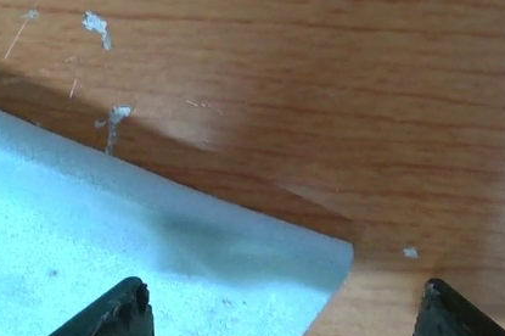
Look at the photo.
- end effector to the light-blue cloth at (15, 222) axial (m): 0.017
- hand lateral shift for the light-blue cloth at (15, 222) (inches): left: 2.4
